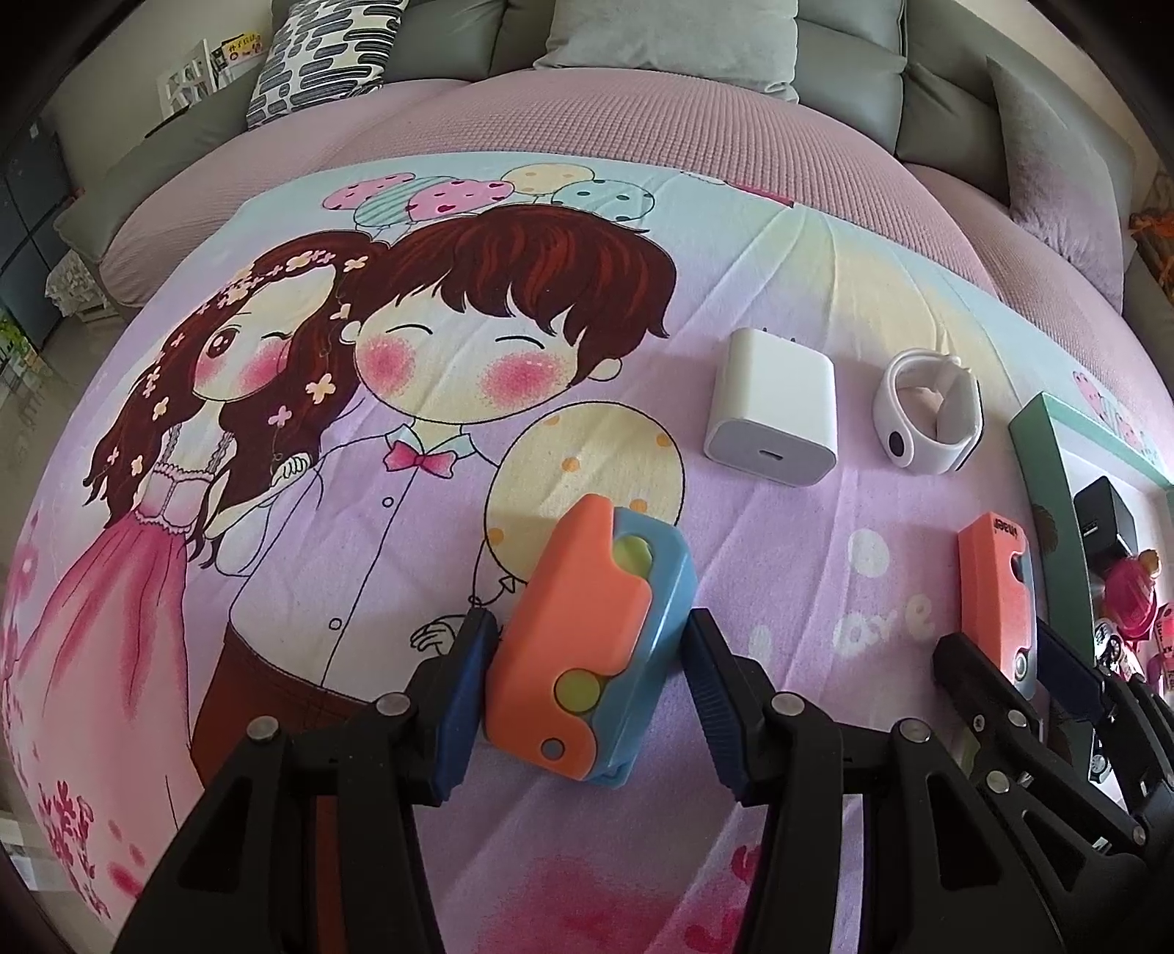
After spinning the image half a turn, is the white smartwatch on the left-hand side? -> Yes
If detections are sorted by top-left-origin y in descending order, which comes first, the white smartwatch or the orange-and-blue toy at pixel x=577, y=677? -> The orange-and-blue toy
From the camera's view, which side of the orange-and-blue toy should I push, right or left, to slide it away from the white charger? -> Right
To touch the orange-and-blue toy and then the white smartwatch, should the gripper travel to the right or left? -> Right
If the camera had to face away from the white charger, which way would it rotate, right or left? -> Left
